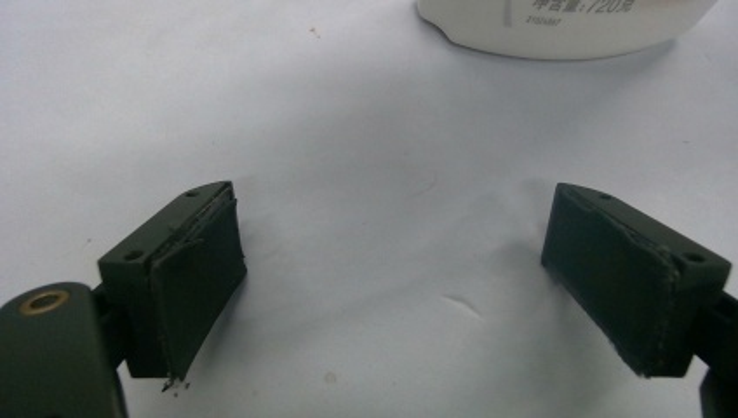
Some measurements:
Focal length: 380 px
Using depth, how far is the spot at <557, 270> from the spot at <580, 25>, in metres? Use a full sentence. In the real scene, the spot at <557, 270> and the spot at <580, 25> are separated by 0.077 metres, point to point.
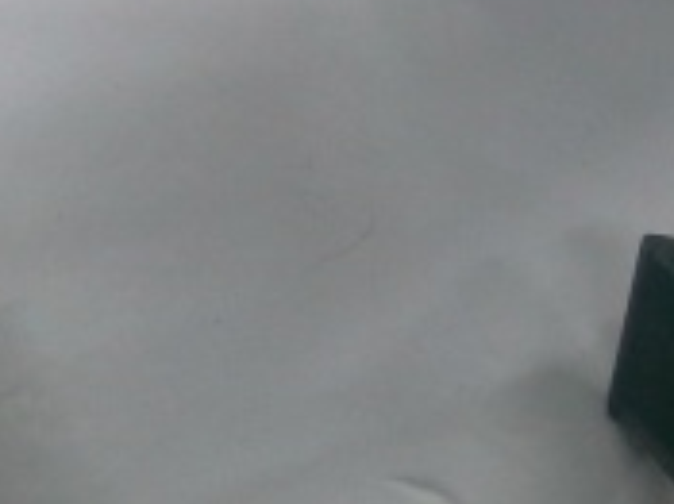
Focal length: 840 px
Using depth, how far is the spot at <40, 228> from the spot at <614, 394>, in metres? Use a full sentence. In the real scene, the spot at <40, 228> and the spot at <614, 394> are separated by 0.076 metres, point to point.
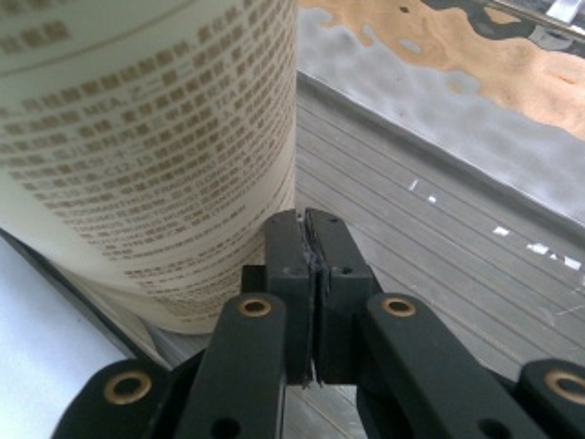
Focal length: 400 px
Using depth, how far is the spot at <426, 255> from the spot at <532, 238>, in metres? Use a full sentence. In the real scene, the spot at <426, 255> and the spot at <532, 238> are separated by 0.047 metres, point to point.
